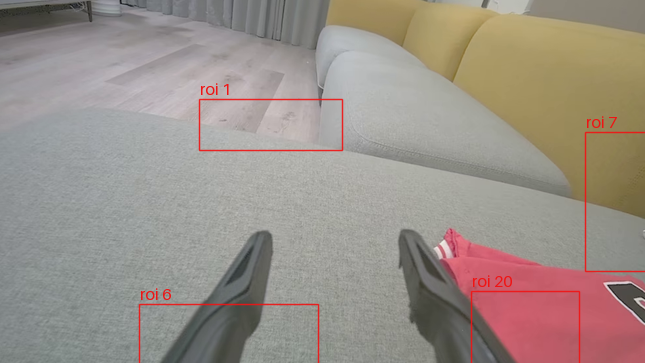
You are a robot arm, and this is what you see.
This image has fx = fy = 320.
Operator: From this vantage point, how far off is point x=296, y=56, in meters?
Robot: roughly 2.991 m
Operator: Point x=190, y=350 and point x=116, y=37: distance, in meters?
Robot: roughly 2.752 m
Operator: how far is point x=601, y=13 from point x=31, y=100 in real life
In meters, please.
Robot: roughly 2.152 m
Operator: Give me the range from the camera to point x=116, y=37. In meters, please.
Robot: roughly 2.241 m
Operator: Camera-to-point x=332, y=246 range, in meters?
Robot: roughly 0.263 m
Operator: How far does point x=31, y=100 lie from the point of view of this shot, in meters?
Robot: roughly 1.211 m
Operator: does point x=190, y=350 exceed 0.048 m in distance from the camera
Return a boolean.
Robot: true
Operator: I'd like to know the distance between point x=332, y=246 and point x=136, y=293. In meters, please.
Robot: roughly 0.143 m
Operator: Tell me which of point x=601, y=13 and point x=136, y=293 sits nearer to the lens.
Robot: point x=136, y=293
